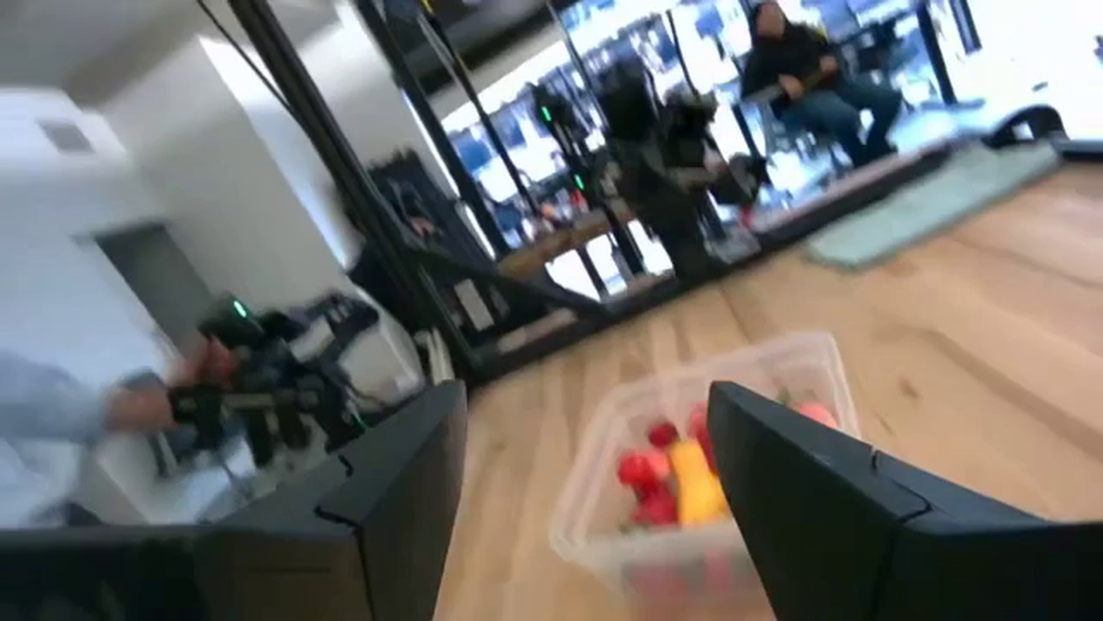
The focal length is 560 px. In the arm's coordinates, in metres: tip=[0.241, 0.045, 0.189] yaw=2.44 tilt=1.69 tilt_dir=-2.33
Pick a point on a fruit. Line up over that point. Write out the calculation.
Fruit: pixel (664, 432)
Where the gripper would land: below the picture
Offset right in the picture ≈ 0.000 m
Offset up in the picture ≈ 0.275 m
Picture right, in the arm's axes = (cos(yaw), sin(yaw)) = (cos(2.44), sin(2.44)) = (-0.764, 0.645)
Picture up, in the arm's axes = (-sin(yaw), cos(yaw)) = (-0.645, -0.764)
Move = offset right × picture right + offset up × picture up = 0.000 × (-0.764, 0.645) + 0.275 × (-0.645, -0.764) = (-0.177, -0.210) m
Target = tip + move = (0.241, 0.045) + (-0.177, -0.210) = (0.064, -0.165) m
Distance to move = √((-0.177)² + (-0.210)²) = 0.275 m
Lined up already (within 0.02 m)? 0.275 ≥ 0.02, so no
